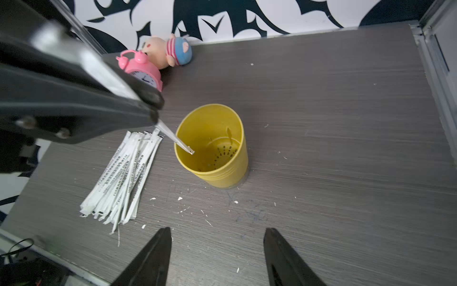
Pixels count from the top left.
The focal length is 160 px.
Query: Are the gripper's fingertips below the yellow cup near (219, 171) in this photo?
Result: yes
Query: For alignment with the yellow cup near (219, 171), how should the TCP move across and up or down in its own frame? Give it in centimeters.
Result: left 0.3 centimetres, down 4.6 centimetres
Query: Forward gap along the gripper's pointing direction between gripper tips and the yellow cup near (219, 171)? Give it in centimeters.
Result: 12.6 centimetres
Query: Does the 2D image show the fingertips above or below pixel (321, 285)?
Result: above
